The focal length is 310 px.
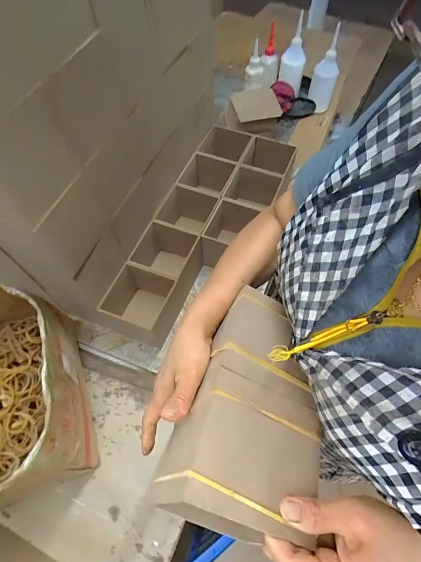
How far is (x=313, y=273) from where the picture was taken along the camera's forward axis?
26.9 cm

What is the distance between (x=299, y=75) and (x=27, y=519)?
1.272 metres

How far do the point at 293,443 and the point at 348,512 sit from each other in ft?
0.202

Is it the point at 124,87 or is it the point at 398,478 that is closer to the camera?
the point at 398,478

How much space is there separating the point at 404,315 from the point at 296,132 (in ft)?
3.033

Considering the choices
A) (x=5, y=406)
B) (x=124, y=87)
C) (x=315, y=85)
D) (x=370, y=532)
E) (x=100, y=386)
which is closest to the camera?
(x=370, y=532)

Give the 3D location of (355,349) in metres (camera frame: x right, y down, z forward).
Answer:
(0.114, 0.054, 0.242)

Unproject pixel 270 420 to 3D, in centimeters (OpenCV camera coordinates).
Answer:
(5.3, 12.4, 26.9)

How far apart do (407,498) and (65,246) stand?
0.572 m

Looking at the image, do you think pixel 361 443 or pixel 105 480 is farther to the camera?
pixel 105 480

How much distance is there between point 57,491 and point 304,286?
0.552 m

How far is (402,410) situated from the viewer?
0.205 metres

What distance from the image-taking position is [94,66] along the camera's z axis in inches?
18.17

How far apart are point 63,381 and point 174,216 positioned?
473 millimetres

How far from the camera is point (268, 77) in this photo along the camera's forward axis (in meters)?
1.054

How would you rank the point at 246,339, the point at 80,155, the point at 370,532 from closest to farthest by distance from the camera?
the point at 370,532, the point at 246,339, the point at 80,155

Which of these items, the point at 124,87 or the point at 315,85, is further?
the point at 315,85

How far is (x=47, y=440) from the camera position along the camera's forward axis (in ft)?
1.258

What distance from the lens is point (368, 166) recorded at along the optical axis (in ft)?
0.796

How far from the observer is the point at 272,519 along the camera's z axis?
222 millimetres

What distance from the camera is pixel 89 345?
646mm

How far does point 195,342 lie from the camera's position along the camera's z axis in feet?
1.135

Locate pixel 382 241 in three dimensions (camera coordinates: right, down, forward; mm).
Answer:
(120, -27, 219)
